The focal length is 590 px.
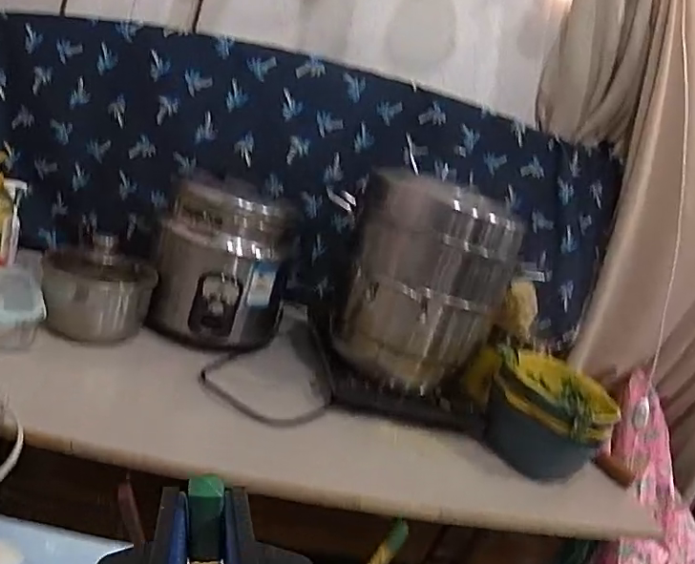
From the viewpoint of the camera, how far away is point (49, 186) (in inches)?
43.34

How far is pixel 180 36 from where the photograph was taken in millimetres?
1032

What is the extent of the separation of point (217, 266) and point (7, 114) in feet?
1.951

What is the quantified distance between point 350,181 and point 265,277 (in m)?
0.347

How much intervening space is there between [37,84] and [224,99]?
38.0 cm

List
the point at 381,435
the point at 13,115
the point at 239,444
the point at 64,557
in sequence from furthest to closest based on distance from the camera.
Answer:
the point at 13,115
the point at 381,435
the point at 239,444
the point at 64,557

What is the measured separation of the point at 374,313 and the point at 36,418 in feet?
1.695

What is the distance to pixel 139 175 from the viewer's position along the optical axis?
3.654ft

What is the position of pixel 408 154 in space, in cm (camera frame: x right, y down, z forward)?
(13.1, -26.2, 119.0)

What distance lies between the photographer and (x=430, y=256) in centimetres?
86.6

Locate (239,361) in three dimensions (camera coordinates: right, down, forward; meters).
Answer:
(-0.178, 0.130, 0.952)

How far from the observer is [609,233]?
4.144 ft

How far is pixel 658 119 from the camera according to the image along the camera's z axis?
1.149 m

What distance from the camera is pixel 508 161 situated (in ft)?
4.082

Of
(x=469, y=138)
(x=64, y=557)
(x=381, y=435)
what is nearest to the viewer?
(x=64, y=557)

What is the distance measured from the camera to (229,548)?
95 millimetres

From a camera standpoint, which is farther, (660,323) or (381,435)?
(660,323)

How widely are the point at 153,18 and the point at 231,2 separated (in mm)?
168

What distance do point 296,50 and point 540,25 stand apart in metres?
0.613

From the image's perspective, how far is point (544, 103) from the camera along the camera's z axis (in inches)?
52.58

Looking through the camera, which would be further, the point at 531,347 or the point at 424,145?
the point at 424,145

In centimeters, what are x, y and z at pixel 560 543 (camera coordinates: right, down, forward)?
(42.6, 46.4, 97.8)

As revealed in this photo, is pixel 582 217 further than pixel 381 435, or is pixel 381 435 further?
pixel 582 217
